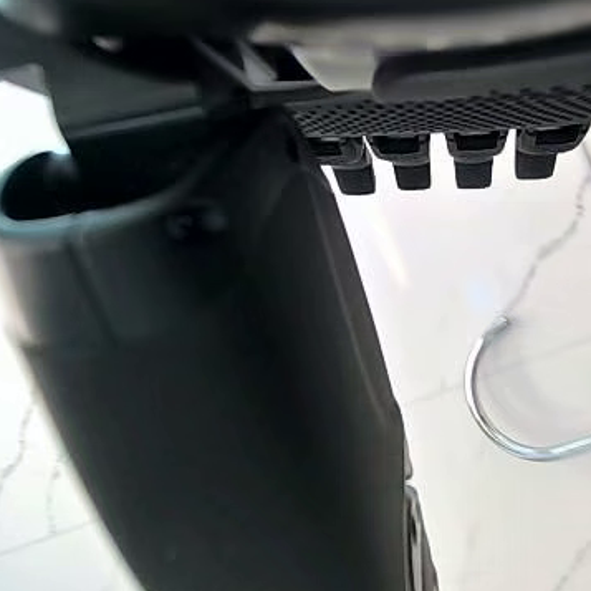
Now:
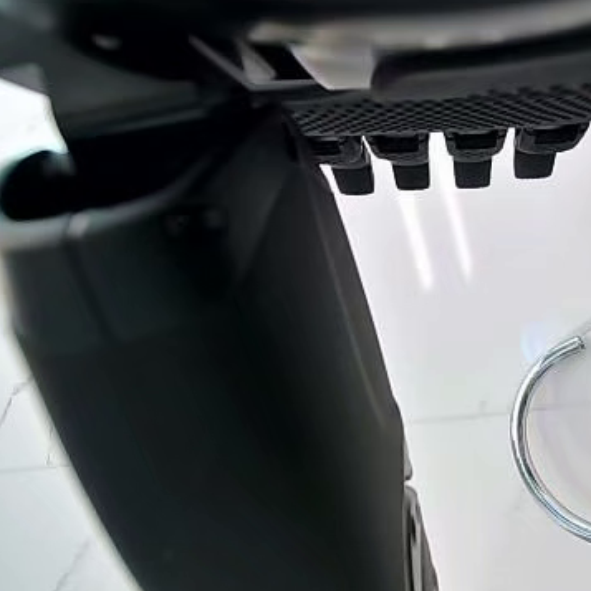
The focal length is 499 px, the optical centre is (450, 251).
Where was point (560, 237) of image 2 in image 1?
[478, 245]
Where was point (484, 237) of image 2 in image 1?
[421, 254]
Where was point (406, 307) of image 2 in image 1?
hidden
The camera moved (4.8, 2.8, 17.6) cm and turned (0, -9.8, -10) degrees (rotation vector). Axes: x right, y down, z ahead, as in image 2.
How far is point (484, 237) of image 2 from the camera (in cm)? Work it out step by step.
Same point in image 1: (421, 254)
Lens distortion: small
Without the rotation = (421, 254) rotated by (0, 9.8, 10) degrees = (506, 256)
Shift in x = 506 - 484 = 22 px
Pixels from centre = 506 - 450 = 56 px
Depth = (focal length * move right - pixels from centre * move ahead) / shift = (499 * 4.8 - 56 * 17.6) / 22 = (2395.2 - 985.6) / 22 = 1409.6 / 22 = 64.1 cm
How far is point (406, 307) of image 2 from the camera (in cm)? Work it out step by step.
Same point in image 1: hidden, so can't triangulate
Depth ~ 67.4 cm
